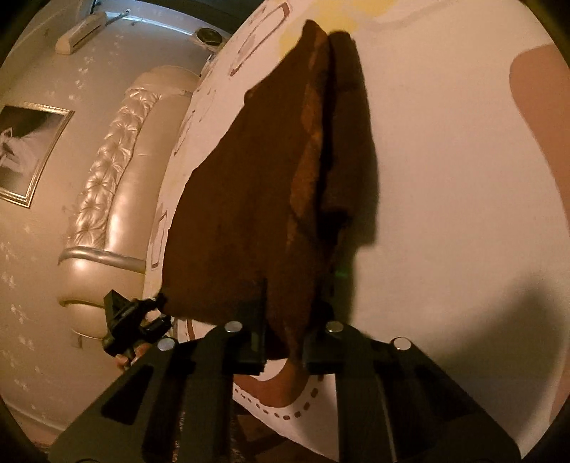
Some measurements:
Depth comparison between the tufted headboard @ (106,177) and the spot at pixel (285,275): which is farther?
the tufted headboard @ (106,177)
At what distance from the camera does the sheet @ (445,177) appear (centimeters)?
7.3 cm
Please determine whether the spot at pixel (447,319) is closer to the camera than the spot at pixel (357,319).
yes
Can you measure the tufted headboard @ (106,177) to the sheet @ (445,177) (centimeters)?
141.9 cm
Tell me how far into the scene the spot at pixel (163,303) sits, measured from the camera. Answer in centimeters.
30.7 cm
